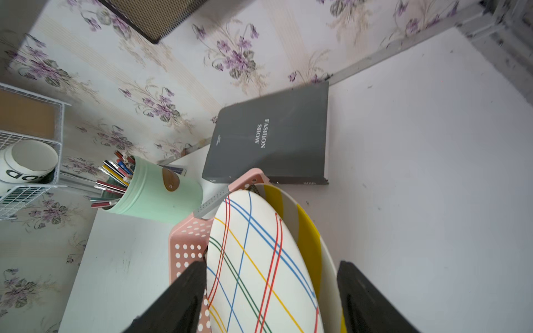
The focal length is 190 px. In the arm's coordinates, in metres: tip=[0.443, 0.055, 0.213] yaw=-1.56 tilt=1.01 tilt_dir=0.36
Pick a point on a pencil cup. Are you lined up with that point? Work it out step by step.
Pencil cup: at (161, 197)
Going straight down, the gripper lands at: (322, 268)
Offset right in the image ≈ -0.307 m
Offset up in the image ≈ 0.111 m
Image right, in the arm's axes = (cos(yaw), sin(yaw)) = (cos(-1.56), sin(-1.56)) = (0.011, -1.000)
Image up, in the arm's axes = (-sin(yaw), cos(yaw)) = (1.000, 0.011)
Move = offset right × image right + offset up × image up = -0.307 × (0.011, -1.000) + 0.111 × (1.000, 0.011) = (0.108, 0.308) m
New position = tip + move = (0.443, 0.055) + (0.108, 0.308) = (0.551, 0.363) m
Distance to move = √(0.108² + 0.308²) = 0.326 m
Lined up (within 0.02 m)? 0.326 ≥ 0.02, so no
